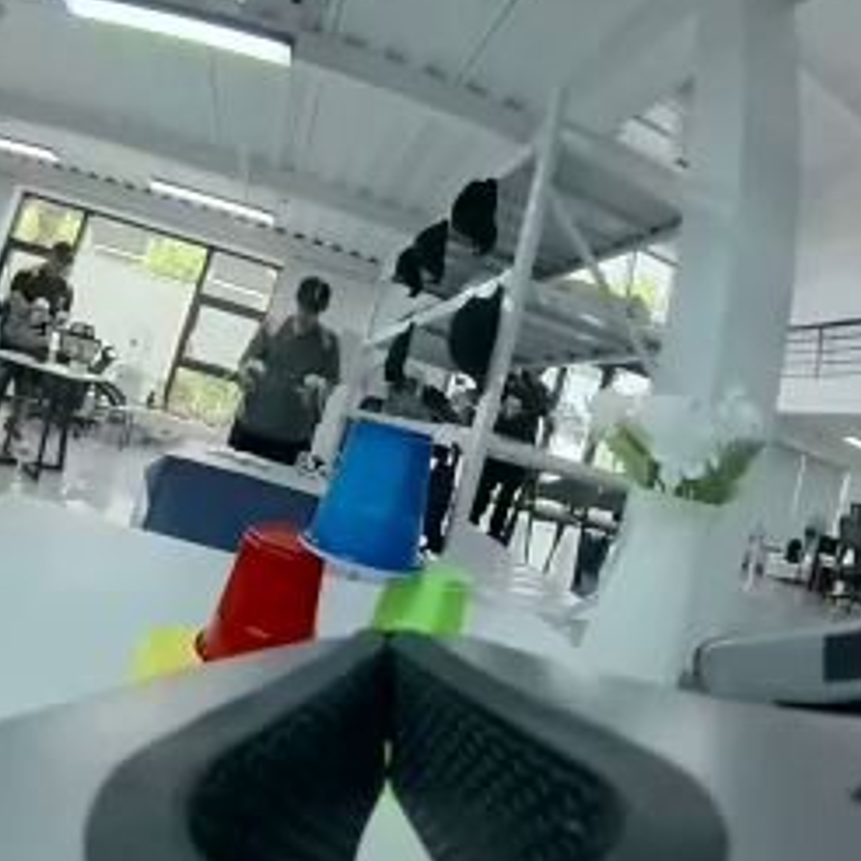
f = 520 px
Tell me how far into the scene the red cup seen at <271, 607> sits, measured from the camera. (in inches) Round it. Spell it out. eleven inches
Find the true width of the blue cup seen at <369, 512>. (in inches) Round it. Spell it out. two inches
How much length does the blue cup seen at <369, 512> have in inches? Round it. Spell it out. three inches
